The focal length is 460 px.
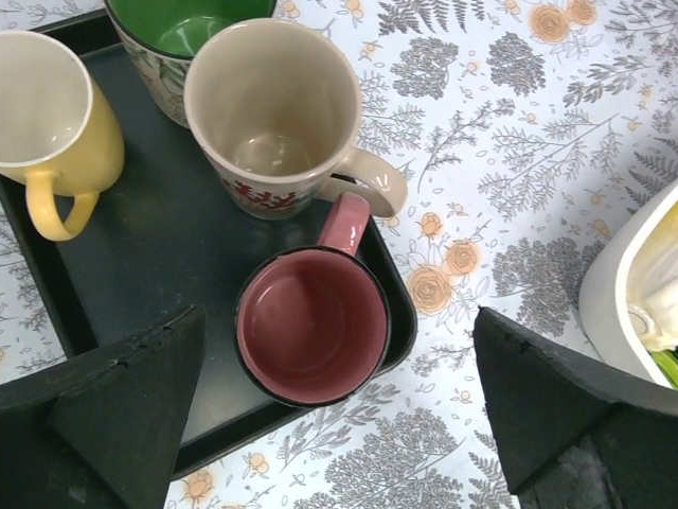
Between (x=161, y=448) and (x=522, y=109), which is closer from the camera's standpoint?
(x=161, y=448)

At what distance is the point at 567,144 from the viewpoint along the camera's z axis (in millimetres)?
423

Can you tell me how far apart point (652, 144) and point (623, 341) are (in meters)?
0.23

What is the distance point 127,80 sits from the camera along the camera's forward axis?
14.45 inches

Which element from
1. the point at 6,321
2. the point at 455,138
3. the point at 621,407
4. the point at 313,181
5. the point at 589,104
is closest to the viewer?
the point at 621,407

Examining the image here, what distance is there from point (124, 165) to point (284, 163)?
125 mm

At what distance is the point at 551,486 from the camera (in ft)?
0.30

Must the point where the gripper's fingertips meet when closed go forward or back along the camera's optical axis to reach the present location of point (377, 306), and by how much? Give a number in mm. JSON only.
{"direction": "forward", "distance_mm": 108}

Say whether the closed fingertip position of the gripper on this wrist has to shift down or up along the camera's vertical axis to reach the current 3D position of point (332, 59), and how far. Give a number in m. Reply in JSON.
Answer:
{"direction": "up", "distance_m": 0.127}

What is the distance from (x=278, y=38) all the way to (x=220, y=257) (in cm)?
17.3

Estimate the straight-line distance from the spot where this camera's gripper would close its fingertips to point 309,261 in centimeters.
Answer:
11.6

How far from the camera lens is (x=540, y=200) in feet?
1.35

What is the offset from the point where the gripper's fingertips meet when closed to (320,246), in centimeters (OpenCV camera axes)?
(-1.0, -2.5, 10.6)

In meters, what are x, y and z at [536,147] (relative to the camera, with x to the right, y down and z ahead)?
(0.182, -0.098, 0.418)

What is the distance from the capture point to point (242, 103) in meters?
0.30

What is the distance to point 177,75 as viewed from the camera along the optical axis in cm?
28.2

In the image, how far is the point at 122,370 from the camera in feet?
0.31

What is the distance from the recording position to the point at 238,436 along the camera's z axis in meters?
0.33

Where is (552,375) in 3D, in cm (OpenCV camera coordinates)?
(4.3, 2.4, 9.1)

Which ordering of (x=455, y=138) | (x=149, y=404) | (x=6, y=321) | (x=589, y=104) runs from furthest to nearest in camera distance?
(x=589, y=104), (x=455, y=138), (x=6, y=321), (x=149, y=404)

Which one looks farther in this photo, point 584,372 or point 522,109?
point 522,109

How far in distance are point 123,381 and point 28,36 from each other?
26.0cm

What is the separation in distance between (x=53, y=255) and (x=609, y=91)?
1.679 ft

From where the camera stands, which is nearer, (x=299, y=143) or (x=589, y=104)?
(x=299, y=143)

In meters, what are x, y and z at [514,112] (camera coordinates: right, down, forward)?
(0.162, -0.131, 0.419)

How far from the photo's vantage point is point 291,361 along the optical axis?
34.8 centimetres

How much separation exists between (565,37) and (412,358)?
0.34m
